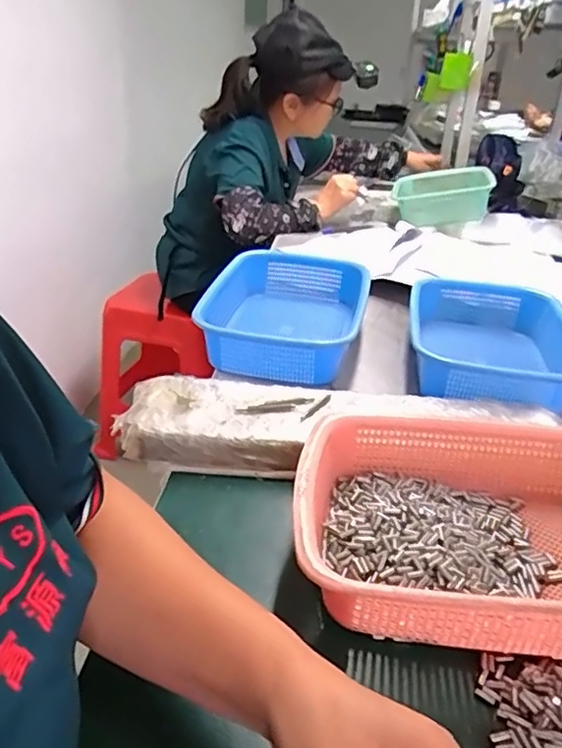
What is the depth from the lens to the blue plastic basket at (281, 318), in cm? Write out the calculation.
Opposite edges: (191, 315), (364, 315)
Actual span across the line of sight ≈ 24.2 cm
Apparent span = 364 − 191 = 173 px
Focal length ≈ 590 px
Depth = focal length × actual span ÷ apparent span = 590 × 24.2 ÷ 173 = 82.5 cm
